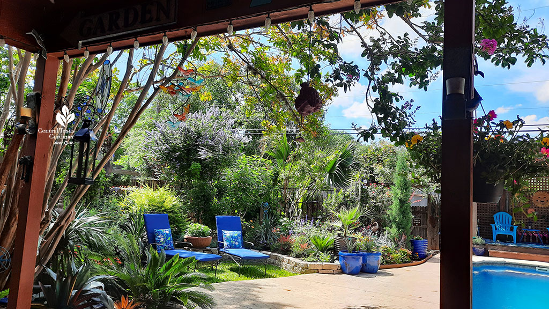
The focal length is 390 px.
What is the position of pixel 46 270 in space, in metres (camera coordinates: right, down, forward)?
(-1.77, 0.90, 3.04)

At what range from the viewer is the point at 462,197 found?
1.38 metres

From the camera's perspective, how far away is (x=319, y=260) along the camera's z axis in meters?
6.87

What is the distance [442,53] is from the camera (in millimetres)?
2639

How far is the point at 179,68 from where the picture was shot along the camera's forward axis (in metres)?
3.28

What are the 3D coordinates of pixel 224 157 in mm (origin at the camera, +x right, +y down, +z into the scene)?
(-1044, 62, 8234)

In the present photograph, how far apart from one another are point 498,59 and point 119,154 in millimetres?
14785

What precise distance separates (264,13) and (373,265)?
5.98m

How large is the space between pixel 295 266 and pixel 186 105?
149 inches

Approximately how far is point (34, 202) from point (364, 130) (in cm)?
213

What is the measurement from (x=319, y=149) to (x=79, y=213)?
5.96 meters

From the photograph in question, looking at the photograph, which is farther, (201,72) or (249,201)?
(249,201)

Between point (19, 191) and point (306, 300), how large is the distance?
315cm

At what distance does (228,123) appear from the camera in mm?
8602

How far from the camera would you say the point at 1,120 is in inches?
140

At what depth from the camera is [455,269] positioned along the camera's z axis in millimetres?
1377

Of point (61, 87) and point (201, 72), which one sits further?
point (201, 72)

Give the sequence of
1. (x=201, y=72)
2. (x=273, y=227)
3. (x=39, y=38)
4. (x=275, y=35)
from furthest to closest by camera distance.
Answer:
1. (x=273, y=227)
2. (x=201, y=72)
3. (x=275, y=35)
4. (x=39, y=38)

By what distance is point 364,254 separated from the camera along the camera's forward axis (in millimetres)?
6848

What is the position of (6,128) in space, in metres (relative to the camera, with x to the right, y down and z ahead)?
(-2.19, -0.21, 3.19)

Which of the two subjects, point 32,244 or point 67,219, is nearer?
point 32,244

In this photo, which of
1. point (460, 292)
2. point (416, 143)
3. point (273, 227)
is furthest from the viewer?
point (273, 227)

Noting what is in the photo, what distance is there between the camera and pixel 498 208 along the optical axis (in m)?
11.8
